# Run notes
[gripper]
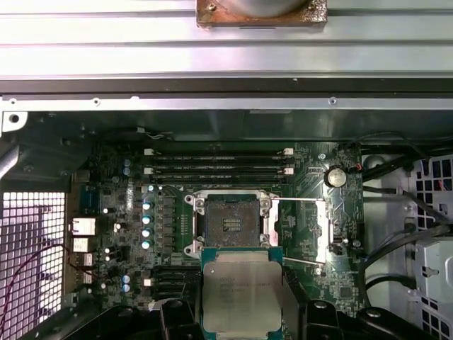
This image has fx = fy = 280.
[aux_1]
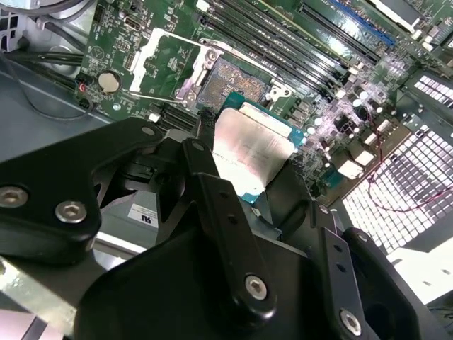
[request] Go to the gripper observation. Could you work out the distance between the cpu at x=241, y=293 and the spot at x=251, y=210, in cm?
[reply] 15.4 cm
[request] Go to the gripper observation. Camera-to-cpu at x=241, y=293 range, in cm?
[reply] 15.1 cm
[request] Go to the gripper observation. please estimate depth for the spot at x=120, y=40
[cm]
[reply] 33.7 cm
